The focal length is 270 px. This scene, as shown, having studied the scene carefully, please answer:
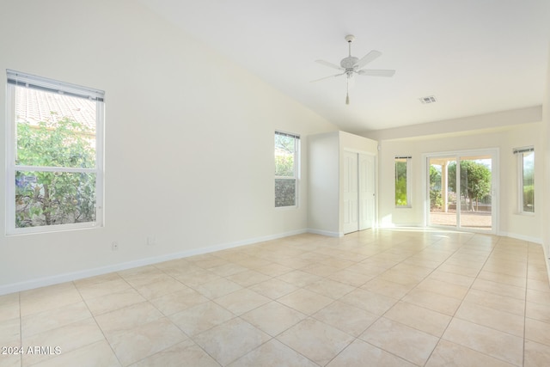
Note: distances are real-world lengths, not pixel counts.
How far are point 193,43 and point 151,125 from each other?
1.58m

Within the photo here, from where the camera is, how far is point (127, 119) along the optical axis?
12.1ft

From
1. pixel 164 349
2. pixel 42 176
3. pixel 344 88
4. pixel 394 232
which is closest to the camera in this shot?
pixel 164 349

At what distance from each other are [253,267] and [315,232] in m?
2.87

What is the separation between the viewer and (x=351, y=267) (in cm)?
378

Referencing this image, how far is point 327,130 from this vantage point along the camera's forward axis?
277 inches

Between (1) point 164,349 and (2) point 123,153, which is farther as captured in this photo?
(2) point 123,153

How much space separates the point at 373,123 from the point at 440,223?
3240 mm

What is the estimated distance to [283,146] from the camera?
6.03m

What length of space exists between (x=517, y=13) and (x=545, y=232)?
135 inches

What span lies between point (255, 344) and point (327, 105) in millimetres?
5265

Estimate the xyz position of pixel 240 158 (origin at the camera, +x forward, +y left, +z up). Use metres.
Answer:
(5.05, 0.66, 0.48)

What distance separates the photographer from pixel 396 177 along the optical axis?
738 centimetres

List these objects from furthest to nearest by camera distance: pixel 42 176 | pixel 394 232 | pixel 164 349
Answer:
1. pixel 394 232
2. pixel 42 176
3. pixel 164 349

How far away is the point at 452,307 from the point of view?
256 cm

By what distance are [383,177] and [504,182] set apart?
254cm

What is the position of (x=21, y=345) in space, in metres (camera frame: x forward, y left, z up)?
(1.96, 1.88, -1.20)

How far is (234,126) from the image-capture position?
4.96m

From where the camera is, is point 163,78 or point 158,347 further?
point 163,78

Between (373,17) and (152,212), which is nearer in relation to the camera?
(373,17)

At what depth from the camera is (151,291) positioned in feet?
9.66

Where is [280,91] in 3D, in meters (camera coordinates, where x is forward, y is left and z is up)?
(5.78, -0.12, 2.01)

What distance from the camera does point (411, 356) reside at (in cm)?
182
